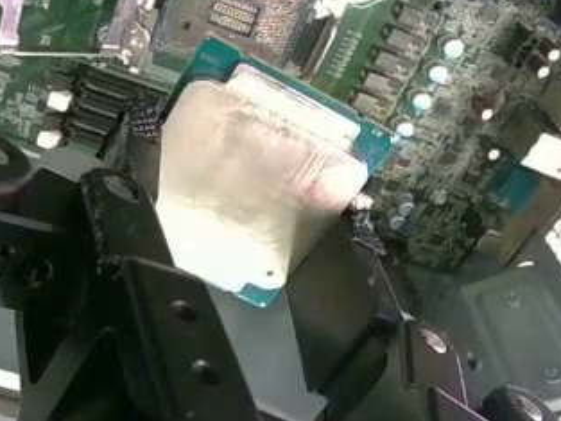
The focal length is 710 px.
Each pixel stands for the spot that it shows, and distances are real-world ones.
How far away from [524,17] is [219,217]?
0.221 m

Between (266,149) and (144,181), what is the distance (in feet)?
0.102

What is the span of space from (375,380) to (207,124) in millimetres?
58

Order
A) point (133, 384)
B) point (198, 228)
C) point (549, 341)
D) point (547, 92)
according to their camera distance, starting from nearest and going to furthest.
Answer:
point (133, 384), point (198, 228), point (549, 341), point (547, 92)

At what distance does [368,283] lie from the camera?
0.134m

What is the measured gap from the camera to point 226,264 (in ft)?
0.498

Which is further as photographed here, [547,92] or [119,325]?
[547,92]

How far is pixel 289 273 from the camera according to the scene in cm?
15.4

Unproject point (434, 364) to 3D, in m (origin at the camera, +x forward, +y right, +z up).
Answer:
(0.115, 0.024, -0.024)

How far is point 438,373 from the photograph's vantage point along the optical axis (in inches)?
4.44

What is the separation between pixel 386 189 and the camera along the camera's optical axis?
0.359 metres

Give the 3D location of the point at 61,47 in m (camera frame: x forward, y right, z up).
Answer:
(0.304, -0.095, 0.071)

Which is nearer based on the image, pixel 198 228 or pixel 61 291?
pixel 61 291

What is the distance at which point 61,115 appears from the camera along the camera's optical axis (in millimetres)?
306

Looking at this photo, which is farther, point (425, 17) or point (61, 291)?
point (425, 17)

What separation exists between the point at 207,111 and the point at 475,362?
0.688 ft

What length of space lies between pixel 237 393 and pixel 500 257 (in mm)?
298

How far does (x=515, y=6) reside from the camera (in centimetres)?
31.4

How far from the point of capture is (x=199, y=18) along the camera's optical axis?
30.0 centimetres

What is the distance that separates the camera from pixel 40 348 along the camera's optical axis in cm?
10.1

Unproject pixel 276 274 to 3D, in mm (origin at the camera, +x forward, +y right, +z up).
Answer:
(154, -1, -14)

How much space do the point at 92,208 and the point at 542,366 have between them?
0.232m

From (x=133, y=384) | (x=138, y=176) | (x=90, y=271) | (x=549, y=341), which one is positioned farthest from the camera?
(x=549, y=341)
